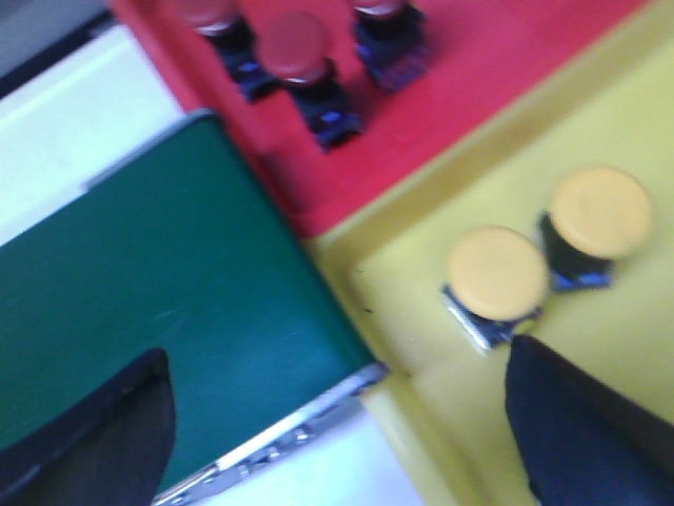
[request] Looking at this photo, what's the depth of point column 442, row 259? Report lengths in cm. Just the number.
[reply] 29.1
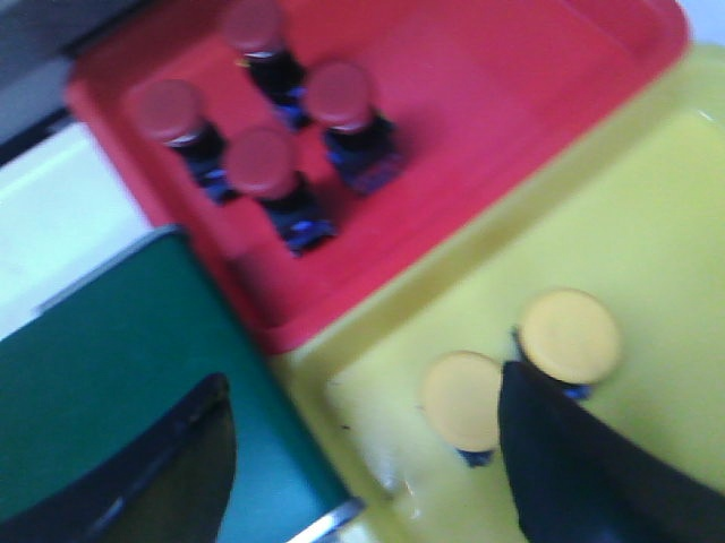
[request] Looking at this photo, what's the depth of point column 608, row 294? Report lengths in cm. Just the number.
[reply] 30.1
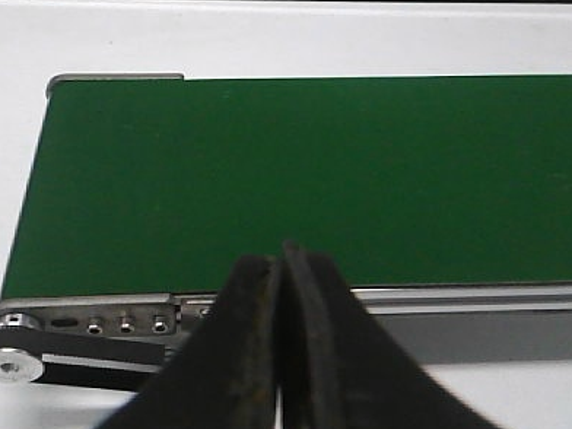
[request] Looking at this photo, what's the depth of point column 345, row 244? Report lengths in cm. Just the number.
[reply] 35.5
